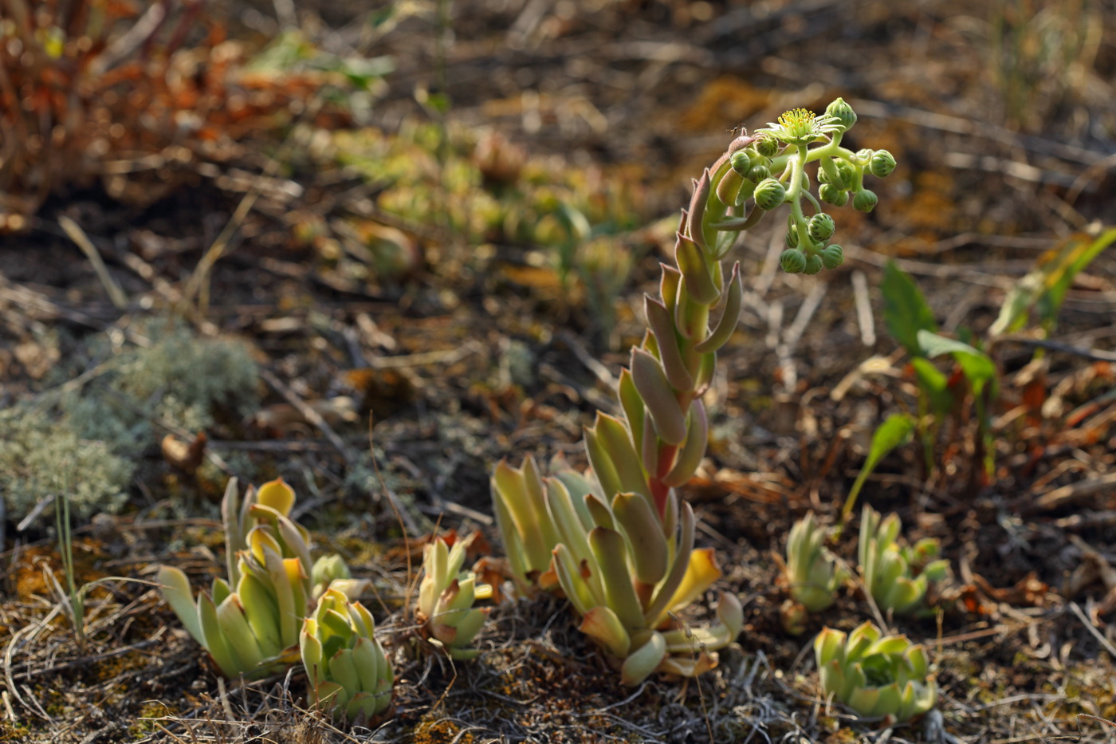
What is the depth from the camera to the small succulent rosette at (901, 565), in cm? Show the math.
Edges: (895, 512), (895, 613)
Real size parallel to the image plane ≈ 2.8 cm
Size in pixels = 613 - 512 = 101 px
Focal length ≈ 3350 px
Depth = focal length × real size / size in pixels = 3350 × 2.8 / 101 = 92.9 cm
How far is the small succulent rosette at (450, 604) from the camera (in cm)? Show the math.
Edges: (473, 532), (459, 660)
Real size parallel to the image plane ≈ 3.4 cm
Size in pixels = √((473 - 459)² + (660 - 532)²) = 129 px
Depth = focal length × real size / size in pixels = 3350 × 3.4 / 129 = 88.3 cm
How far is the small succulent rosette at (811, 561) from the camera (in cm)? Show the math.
Edges: (793, 525), (828, 606)
Real size parallel to the image plane ≈ 2.5 cm
Size in pixels = √((828 - 793)² + (606 - 525)²) = 88 px
Depth = focal length × real size / size in pixels = 3350 × 2.5 / 88 = 95.2 cm
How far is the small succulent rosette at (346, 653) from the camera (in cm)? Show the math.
Edges: (329, 587), (355, 719)
Real size parallel to the image plane ≈ 3.5 cm
Size in pixels = √((355 - 329)² + (719 - 587)²) = 135 px
Depth = focal length × real size / size in pixels = 3350 × 3.5 / 135 = 86.9 cm
